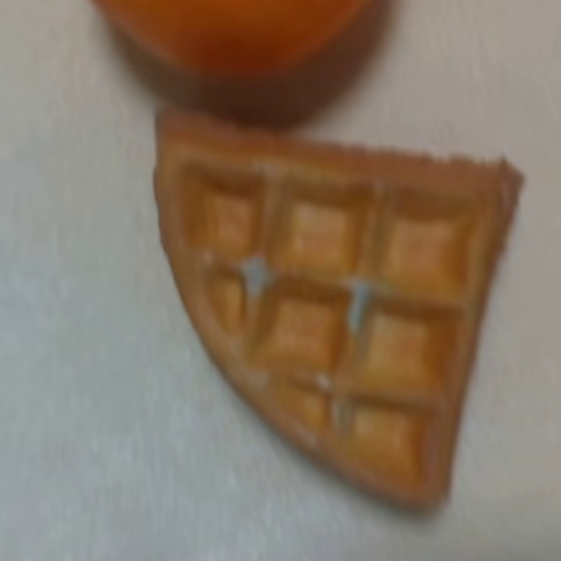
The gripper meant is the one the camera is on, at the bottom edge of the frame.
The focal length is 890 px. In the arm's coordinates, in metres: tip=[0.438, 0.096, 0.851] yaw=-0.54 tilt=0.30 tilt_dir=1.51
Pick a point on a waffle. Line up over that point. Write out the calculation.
Waffle: at (341, 335)
Where the gripper would land: (283, 415)
Gap right in the image ≈ 0.012 m
Gap up in the image ≈ 0.019 m
Image right, in the arm's axes = (cos(yaw), sin(yaw)) = (cos(-0.54), sin(-0.54)) = (0.858, -0.514)
Image up, in the arm's axes = (-sin(yaw), cos(yaw)) = (0.514, 0.858)
Move = gap right · image right + gap up · image up = 0.012 · (0.858, -0.514) + 0.019 · (0.514, 0.858) = (0.020, 0.010) m
New position = tip + move = (0.438, 0.096) + (0.020, 0.010) = (0.458, 0.106) m
Length of the move = √(0.020² + 0.010²) = 0.022 m
Lined up to begin with (within 0.02 m)? 0.022 ≥ 0.02, so no
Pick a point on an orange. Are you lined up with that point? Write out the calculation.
Orange: at (231, 6)
Where the gripper would land: (283, 415)
Gap right in the image ≈ -0.010 m
Gap up in the image ≈ 0.084 m
Image right, in the arm's axes = (cos(yaw), sin(yaw)) = (cos(-0.54), sin(-0.54)) = (0.858, -0.514)
Image up, in the arm's axes = (-sin(yaw), cos(yaw)) = (0.514, 0.858)
Move = gap right · image right + gap up · image up = -0.010 · (0.858, -0.514) + 0.084 · (0.514, 0.858) = (0.035, 0.077) m
New position = tip + move = (0.438, 0.096) + (0.035, 0.077) = (0.473, 0.173) m
Length of the move = √(0.035² + 0.077²) = 0.085 m
Lined up (within 0.02 m)? 0.085 ≥ 0.02, so no
